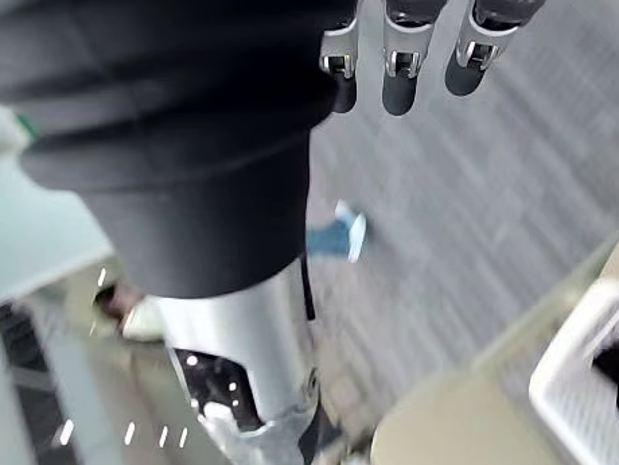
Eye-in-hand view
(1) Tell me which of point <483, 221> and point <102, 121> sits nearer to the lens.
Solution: Point <102, 121>.
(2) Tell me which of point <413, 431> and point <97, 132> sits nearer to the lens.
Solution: Point <97, 132>.
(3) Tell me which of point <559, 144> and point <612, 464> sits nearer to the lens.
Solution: Point <612, 464>.
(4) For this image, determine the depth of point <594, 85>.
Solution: 0.743 m.
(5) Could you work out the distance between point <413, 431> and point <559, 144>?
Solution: 0.725 m.
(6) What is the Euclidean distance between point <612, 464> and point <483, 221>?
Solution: 0.912 m.
